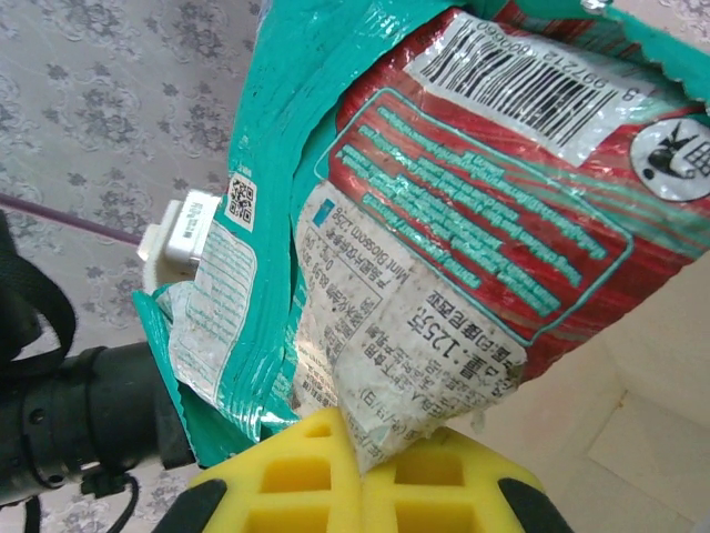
I want to know how far point (279, 257) is from the teal packet at (444, 222). Report lengths in millimeters. No need to be exact. Tell me briefly.
Answer:
It's about 45 millimetres.
Compare the depth of point (366, 310) and point (123, 104); which is closer to the camera? Tell me briefly.
Answer:
Point (366, 310) is closer.
Could you tell me how far apart point (60, 160) and point (371, 445) really are? Report lengths in millimeters. No need to be exact. Tell me briefly.
Answer:
About 414 millimetres.
Which is more close to camera, point (60, 160) or the teal packet at (444, 222)? Tell me briefly.
Answer:
The teal packet at (444, 222), by the look of it.
How long would a straight line from point (463, 22) to point (515, 270) be? Report lengths in millimeters. No need to be exact. Tell me briefly.
Answer:
Approximately 43 millimetres.
Is point (279, 257) further away from the camera than point (515, 270)? Return a boolean.
Answer:
True
From the camera, how far is point (371, 445)? Report lengths in millimeters. No need to be exact. Tell me briefly.
Answer:
Approximately 68 millimetres.
